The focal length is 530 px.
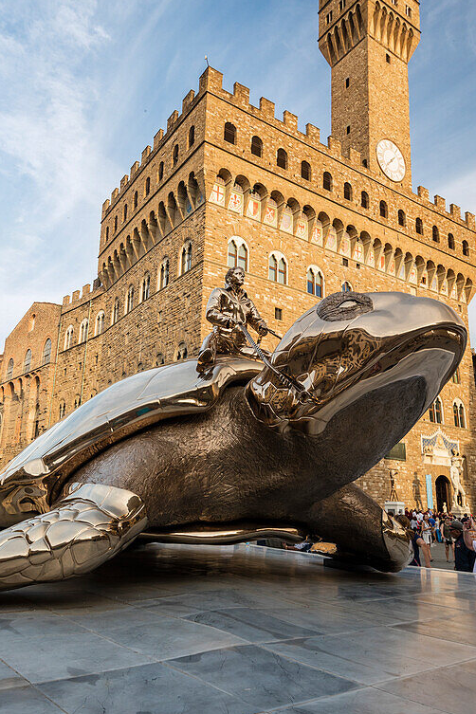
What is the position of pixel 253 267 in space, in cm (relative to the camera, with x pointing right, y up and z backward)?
(63, 370, -2211)

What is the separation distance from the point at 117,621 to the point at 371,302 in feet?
6.17

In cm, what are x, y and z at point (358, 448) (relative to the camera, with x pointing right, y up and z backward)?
(64, -49, -288)

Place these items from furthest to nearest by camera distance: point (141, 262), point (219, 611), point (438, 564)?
point (141, 262)
point (438, 564)
point (219, 611)

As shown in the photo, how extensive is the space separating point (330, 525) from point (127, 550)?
2.04m

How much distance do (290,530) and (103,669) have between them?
2.12 metres

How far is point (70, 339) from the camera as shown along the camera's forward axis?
3280 centimetres

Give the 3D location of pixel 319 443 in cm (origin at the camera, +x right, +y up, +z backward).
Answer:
(42, -45, -282)

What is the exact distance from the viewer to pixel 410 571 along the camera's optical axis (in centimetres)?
450

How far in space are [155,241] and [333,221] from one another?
840cm

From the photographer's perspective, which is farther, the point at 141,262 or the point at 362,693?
the point at 141,262

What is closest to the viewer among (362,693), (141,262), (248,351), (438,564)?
(362,693)

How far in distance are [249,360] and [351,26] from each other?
111 ft

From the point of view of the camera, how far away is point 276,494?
3199 mm

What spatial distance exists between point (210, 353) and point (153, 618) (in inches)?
61.2

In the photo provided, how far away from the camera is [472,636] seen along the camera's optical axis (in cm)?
219

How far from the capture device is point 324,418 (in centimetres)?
269

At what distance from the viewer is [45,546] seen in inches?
84.8

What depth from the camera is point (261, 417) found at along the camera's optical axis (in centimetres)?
293

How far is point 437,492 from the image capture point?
26850mm

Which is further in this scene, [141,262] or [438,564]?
[141,262]

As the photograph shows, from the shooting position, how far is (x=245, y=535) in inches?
128

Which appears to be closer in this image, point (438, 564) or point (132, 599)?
point (132, 599)
